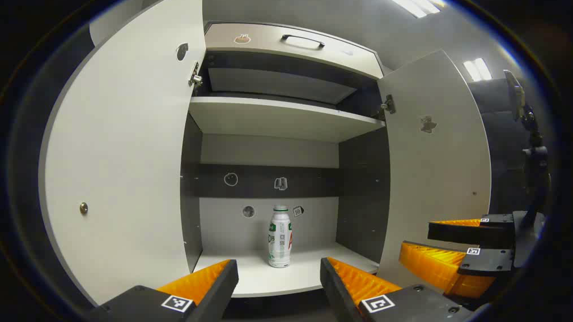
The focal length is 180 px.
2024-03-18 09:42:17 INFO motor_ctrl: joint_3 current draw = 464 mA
Question: Tell me: the bottle @ (x=279, y=236) or the point at (x=363, y=157), which is nearer the camera? Answer in JSON.
Answer: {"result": "bottle @ (x=279, y=236)"}

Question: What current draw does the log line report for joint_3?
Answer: The log line reports a current draw of 464 mA for joint_3.

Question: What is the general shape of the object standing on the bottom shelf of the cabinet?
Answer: Roughly cylindrical, with a narrower top

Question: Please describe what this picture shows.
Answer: The picture shows an open white cabinet with dark inner side panels and a single bottle standing inside it, viewed from between the orange-padded fingers of a gripper.

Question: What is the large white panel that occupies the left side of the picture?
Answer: It is an open cabinet door.

